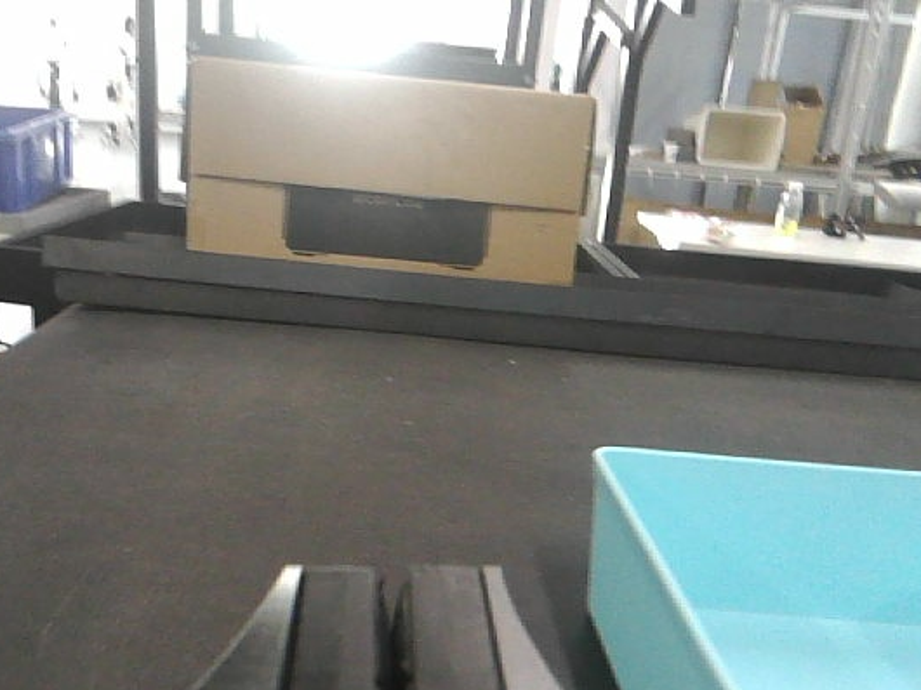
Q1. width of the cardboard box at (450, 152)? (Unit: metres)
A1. Approximately 0.209 m.

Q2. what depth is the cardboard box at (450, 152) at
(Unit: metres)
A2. Approximately 0.977 m.

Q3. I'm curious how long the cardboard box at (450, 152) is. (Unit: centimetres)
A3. Approximately 45.4 cm.

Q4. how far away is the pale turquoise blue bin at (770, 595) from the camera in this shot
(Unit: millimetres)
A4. Approximately 524 mm.

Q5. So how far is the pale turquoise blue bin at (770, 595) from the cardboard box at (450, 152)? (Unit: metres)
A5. Approximately 0.616 m.

